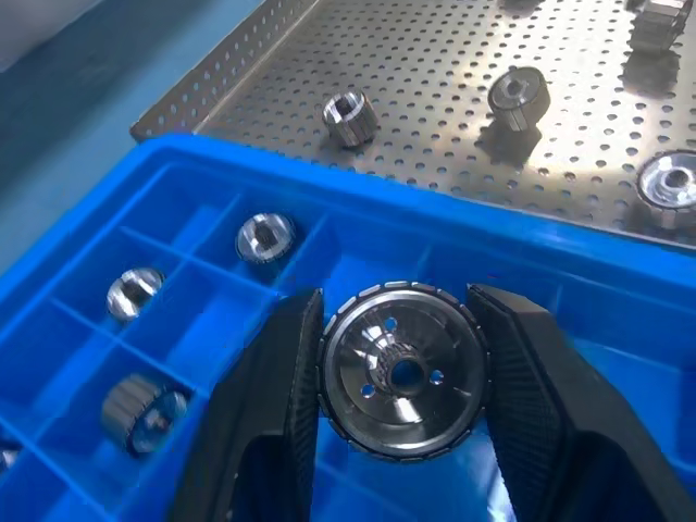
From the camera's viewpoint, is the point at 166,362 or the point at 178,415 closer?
the point at 178,415

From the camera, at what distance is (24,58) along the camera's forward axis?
0.506 metres

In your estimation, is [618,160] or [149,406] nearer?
[149,406]

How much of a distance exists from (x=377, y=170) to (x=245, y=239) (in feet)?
0.349

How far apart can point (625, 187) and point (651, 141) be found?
42 millimetres

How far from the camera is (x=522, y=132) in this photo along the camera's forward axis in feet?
0.909

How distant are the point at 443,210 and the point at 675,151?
5.33 inches

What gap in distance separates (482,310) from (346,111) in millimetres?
245

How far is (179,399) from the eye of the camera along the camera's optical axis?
18.7 centimetres

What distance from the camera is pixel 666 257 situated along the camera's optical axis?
14.4 centimetres

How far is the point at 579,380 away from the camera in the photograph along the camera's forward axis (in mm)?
61

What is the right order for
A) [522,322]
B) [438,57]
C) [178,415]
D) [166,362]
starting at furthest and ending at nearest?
[438,57]
[166,362]
[178,415]
[522,322]

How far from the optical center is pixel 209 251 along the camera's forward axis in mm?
227

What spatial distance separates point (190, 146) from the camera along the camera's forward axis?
242 millimetres

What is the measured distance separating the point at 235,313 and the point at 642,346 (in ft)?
0.603

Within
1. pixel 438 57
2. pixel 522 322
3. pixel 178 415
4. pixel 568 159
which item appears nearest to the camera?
pixel 522 322

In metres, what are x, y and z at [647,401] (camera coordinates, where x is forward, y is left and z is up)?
(0.159, -0.113, -0.052)

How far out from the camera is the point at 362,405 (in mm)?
84

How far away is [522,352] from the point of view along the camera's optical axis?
68mm

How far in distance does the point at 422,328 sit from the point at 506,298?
17 millimetres

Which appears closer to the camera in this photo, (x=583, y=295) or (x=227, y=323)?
(x=583, y=295)

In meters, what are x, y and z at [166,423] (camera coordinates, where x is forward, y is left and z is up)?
(0.185, 0.080, -0.070)

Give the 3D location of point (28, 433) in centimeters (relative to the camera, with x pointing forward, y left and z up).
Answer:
(18.2, 13.9, -7.3)
